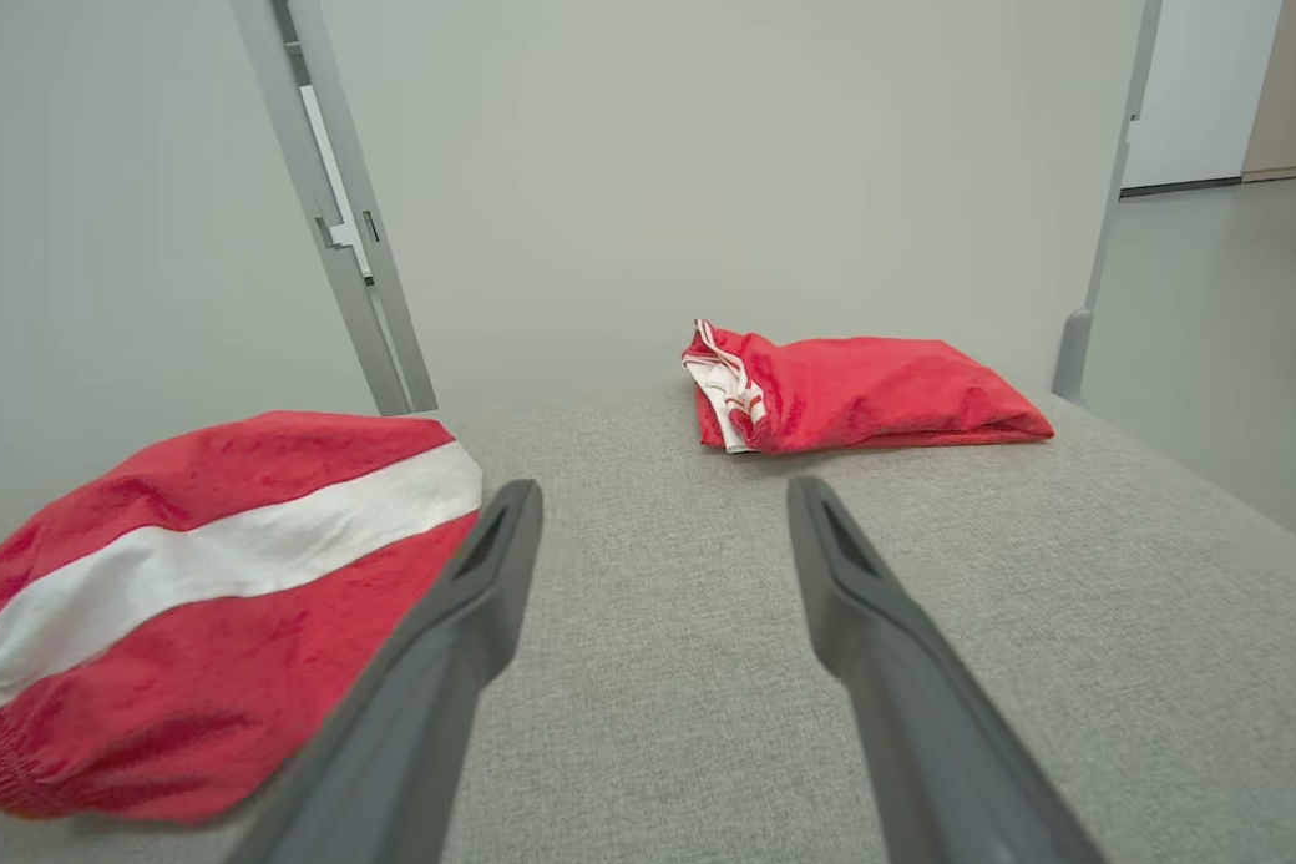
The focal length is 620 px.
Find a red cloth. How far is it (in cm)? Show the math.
Position in the image: (866, 390)
Edge pixels: (698, 384), (1040, 413)
Size in the image = √((1040 − 698)² + (413 − 384)²) = 343 px
Actual size ≈ 20.7 cm
Depth = focal length × actual size / size in the image = 620 × 20.7 / 343 = 37.4 cm
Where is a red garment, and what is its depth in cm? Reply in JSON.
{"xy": [146, 650], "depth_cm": 20.7}
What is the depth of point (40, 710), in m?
0.189
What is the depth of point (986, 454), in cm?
36.2
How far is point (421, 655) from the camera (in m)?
0.075
